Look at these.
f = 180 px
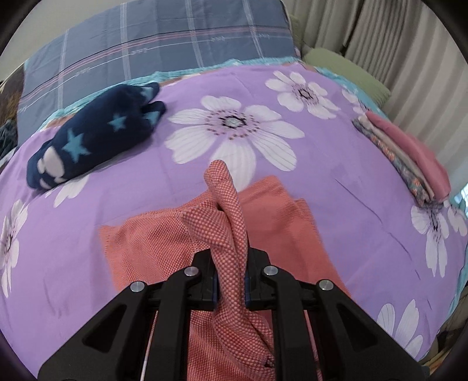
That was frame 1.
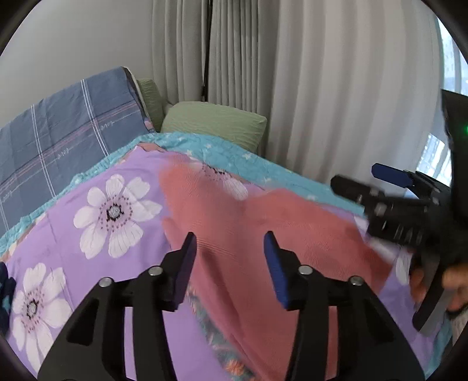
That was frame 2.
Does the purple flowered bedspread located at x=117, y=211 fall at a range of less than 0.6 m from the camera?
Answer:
Yes.
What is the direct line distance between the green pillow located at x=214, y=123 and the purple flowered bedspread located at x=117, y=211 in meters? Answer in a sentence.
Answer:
The distance of the green pillow located at x=214, y=123 from the purple flowered bedspread located at x=117, y=211 is about 0.484 m.
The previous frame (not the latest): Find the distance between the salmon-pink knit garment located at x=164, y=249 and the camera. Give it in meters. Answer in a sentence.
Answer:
The salmon-pink knit garment located at x=164, y=249 is at a depth of 0.125 m.
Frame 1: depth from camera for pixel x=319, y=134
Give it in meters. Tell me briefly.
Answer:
The depth of pixel x=319, y=134 is 0.323 m.
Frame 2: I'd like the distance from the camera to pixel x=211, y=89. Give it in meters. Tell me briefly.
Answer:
Pixel x=211, y=89 lies at roughly 0.830 m from the camera.
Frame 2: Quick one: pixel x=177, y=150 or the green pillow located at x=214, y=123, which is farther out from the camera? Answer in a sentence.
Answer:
Of the green pillow located at x=214, y=123 and pixel x=177, y=150, the one sitting further away is the green pillow located at x=214, y=123.
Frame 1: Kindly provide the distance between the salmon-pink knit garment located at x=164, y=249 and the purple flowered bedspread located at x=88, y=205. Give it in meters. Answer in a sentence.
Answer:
The segment joining the salmon-pink knit garment located at x=164, y=249 and the purple flowered bedspread located at x=88, y=205 has a length of 0.165 m.
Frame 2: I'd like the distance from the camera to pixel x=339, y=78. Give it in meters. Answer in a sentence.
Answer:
The estimated depth of pixel x=339, y=78 from the camera is 0.497 m.
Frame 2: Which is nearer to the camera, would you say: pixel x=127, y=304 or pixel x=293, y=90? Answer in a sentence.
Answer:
Weighing pixel x=127, y=304 against pixel x=293, y=90 for camera distance, the nearer is pixel x=127, y=304.
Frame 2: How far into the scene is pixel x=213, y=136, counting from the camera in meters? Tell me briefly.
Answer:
From the lens, pixel x=213, y=136 is about 0.621 m away.
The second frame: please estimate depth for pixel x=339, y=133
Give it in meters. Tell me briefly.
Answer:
Pixel x=339, y=133 sits 0.618 m from the camera.
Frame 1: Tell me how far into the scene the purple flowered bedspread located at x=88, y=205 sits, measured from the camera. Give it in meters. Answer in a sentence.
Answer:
The purple flowered bedspread located at x=88, y=205 sits 0.191 m from the camera.
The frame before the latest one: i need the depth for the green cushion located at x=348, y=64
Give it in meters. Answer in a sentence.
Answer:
The picture puts the green cushion located at x=348, y=64 at a depth of 0.641 m.
